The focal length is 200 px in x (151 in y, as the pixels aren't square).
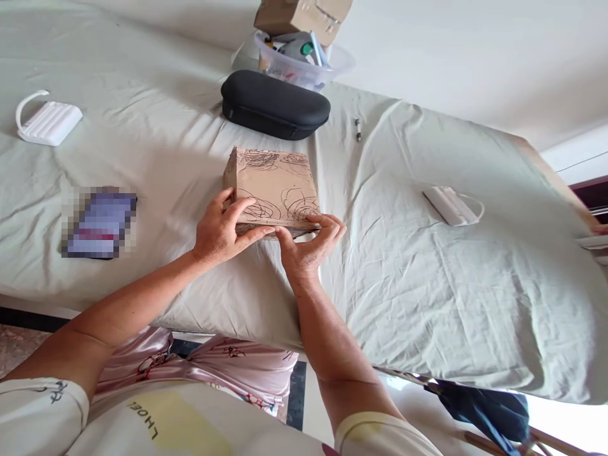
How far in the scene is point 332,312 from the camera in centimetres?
34.8

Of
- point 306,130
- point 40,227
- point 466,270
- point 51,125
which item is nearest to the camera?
point 40,227

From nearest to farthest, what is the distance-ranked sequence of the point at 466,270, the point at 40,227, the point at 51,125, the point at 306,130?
the point at 40,227, the point at 51,125, the point at 306,130, the point at 466,270

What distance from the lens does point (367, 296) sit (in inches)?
18.43

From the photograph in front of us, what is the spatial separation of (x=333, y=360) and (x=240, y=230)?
276 millimetres

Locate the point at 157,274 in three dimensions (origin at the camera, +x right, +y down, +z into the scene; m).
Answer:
(-0.199, 0.090, 0.233)

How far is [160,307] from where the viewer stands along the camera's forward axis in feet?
0.74

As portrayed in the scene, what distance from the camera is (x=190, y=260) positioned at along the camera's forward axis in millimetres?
256

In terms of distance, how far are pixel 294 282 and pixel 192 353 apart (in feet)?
1.05

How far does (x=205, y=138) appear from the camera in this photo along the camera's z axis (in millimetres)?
457

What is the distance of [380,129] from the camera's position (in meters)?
0.85

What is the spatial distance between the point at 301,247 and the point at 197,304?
207mm

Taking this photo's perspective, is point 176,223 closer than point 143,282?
No

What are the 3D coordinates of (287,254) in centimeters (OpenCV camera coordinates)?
(-2.5, 5.4, 32.8)

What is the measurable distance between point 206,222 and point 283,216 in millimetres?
117

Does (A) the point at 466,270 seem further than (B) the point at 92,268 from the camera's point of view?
Yes

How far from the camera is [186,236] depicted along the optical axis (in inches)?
12.74

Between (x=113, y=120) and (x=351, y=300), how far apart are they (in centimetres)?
74.1

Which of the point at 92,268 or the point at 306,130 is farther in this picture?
the point at 306,130

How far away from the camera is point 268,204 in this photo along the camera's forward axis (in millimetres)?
313

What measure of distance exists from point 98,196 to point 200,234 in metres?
0.23

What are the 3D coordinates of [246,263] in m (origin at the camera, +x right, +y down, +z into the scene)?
(-0.100, 0.088, 0.364)

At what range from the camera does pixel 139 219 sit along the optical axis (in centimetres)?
29.4
